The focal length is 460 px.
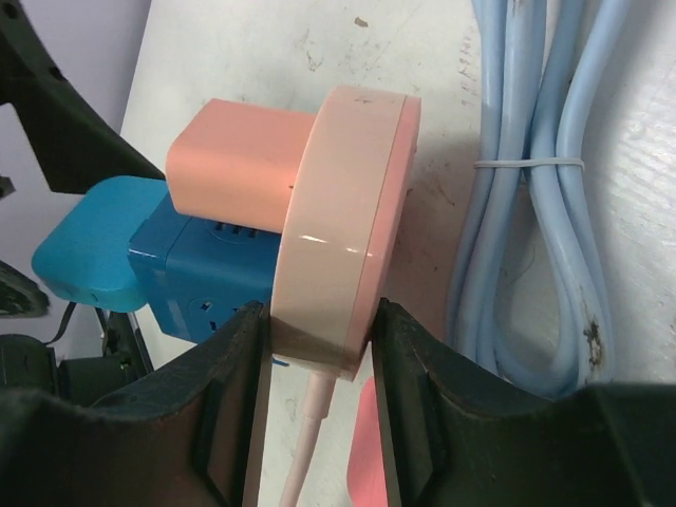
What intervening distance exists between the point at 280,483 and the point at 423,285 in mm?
157

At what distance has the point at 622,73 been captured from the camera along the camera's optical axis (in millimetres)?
144

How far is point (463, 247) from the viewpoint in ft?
0.56

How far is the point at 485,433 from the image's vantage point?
0.05 m

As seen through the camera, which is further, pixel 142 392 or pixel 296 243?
pixel 296 243

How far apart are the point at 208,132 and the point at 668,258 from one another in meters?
0.14

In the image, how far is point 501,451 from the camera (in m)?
0.05

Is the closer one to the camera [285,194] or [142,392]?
[142,392]

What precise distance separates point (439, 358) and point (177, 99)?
419mm

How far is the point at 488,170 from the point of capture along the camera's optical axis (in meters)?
0.16

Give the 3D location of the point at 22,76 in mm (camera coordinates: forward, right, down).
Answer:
(221, -155, -87)

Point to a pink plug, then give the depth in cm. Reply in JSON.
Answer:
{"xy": [236, 164], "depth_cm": 13.4}

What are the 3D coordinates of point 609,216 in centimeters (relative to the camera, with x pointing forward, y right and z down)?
(14.4, 8.6, -1.2)

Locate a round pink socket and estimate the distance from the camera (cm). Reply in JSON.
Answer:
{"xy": [346, 211], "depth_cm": 11.8}

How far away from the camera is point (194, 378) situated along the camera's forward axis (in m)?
0.08

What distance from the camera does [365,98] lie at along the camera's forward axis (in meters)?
0.13

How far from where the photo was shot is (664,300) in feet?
0.43

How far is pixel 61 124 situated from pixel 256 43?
151 mm

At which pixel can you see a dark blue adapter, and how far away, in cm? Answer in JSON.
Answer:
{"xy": [192, 279], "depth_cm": 15.8}

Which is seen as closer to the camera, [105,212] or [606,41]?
[606,41]
